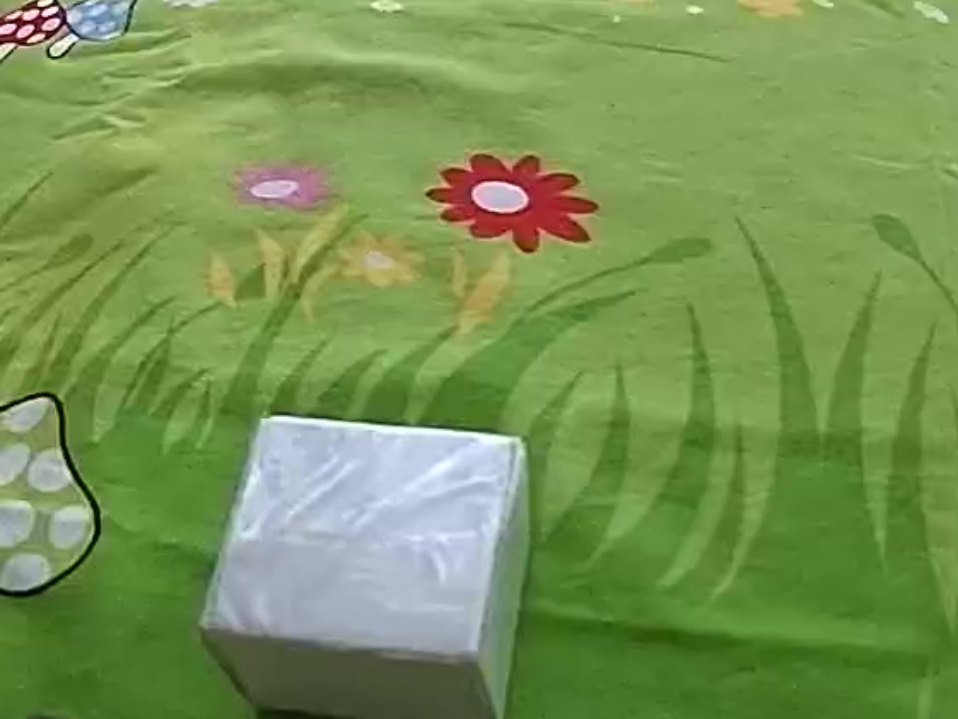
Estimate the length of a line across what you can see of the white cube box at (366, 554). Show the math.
Physical size ≈ 4.7 cm
Endpoints: (348, 716), (382, 426)
Size in pixels = √((382 − 348)² + (716 − 426)²) = 292 px
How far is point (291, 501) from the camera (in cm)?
16.1
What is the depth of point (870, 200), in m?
0.24
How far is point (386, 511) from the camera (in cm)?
15.9
